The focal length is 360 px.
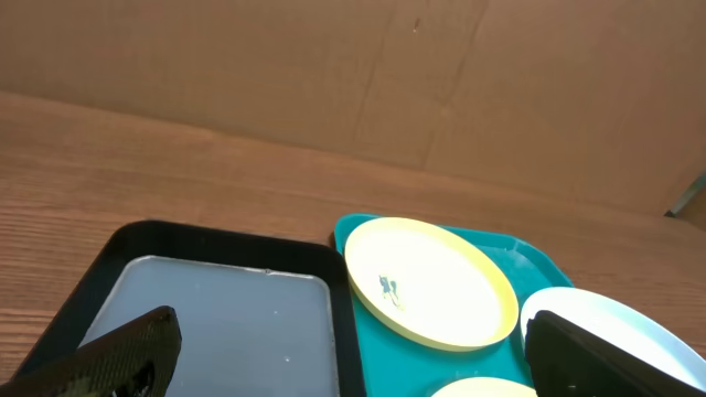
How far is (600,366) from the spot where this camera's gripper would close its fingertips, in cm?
5.5

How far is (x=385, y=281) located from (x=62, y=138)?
0.425 meters

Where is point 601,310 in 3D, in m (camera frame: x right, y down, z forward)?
(0.274, 0.123, 0.393)

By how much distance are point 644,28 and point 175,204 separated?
2.567ft

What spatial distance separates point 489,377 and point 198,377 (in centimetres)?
21.1

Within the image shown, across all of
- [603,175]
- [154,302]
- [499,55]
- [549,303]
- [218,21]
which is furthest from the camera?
[603,175]

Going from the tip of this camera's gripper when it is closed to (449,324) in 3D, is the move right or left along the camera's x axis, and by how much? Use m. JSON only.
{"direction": "right", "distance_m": 0.091}

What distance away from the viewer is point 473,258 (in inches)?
16.74

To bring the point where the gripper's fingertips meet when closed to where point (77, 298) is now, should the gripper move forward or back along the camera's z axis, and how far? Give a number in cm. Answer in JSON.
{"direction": "forward", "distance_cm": 12.8}

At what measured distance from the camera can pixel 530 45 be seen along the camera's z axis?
0.590 metres

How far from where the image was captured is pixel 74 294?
22.1 centimetres

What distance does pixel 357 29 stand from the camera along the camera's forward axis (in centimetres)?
53.4

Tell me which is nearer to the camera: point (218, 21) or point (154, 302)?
point (154, 302)

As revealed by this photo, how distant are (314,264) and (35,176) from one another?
30.1 cm

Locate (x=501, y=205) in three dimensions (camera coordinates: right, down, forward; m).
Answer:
(0.260, 0.011, 0.636)

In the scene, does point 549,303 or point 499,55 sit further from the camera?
point 499,55

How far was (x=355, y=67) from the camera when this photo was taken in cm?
56.2

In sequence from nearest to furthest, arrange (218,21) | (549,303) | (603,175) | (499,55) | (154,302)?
(154,302), (549,303), (218,21), (499,55), (603,175)

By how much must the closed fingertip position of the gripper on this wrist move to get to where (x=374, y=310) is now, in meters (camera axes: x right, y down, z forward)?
(0.018, 0.064, 0.222)

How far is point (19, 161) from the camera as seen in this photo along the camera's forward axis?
37.4 centimetres

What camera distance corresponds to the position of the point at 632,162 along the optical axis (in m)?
0.756

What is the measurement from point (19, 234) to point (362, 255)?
0.301 m

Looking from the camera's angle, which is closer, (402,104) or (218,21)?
(218,21)

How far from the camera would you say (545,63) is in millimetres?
610

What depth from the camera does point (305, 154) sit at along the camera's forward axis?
586 mm

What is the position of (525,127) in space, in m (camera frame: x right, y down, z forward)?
(0.320, -0.136, 0.669)

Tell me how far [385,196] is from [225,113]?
0.285 metres
